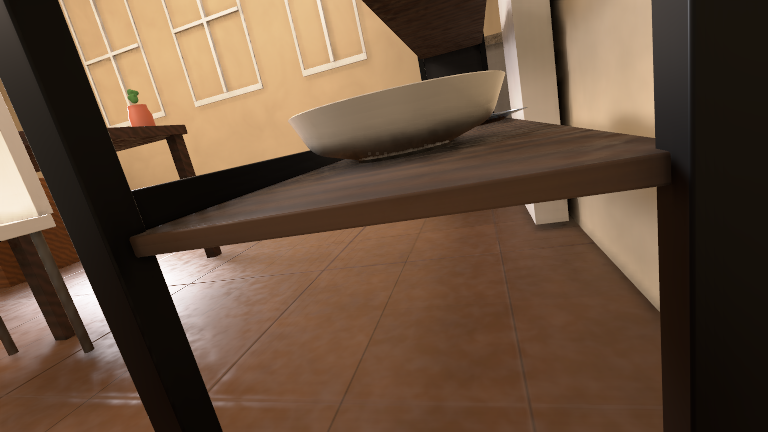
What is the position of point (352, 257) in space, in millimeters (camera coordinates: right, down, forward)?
(-138, 181, 1527)

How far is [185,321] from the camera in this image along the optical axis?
48.57 inches

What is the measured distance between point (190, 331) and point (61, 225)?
2512mm

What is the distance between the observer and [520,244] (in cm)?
127.7

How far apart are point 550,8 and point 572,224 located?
81.5 centimetres

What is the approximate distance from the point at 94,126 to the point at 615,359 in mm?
820

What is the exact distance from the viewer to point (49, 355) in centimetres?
119.5

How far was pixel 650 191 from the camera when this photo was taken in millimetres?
717

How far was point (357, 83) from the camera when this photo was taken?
2974 millimetres

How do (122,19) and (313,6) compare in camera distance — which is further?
(122,19)

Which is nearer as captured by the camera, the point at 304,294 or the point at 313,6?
the point at 304,294

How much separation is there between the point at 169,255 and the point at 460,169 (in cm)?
261.1

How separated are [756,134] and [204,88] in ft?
12.75

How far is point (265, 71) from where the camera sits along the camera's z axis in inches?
123.64

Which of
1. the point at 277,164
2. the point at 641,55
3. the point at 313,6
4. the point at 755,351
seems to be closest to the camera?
the point at 755,351

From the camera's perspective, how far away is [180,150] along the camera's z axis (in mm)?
1905

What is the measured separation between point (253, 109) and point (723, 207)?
355.6 centimetres

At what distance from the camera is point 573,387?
0.61m

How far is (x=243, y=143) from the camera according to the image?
11.134 feet

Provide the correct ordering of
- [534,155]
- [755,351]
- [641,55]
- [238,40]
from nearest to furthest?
[755,351], [534,155], [641,55], [238,40]

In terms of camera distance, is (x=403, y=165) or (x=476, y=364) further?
(x=476, y=364)

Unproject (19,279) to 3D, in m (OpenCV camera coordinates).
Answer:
(-2.576, 0.449, 2.467)

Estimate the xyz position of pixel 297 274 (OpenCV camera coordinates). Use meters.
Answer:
(-0.362, 0.245, 1.463)
